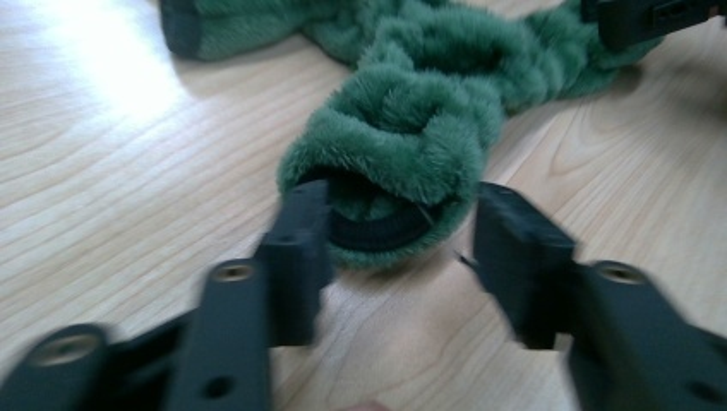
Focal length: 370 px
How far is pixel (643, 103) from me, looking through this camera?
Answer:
Around 20.1cm.
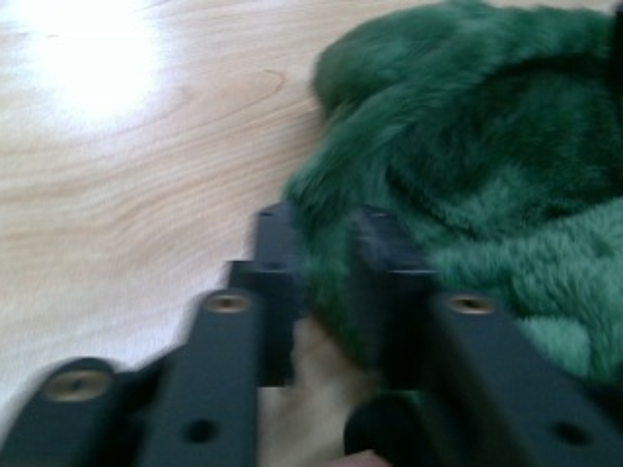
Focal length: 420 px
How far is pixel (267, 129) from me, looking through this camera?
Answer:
Around 16.1cm.
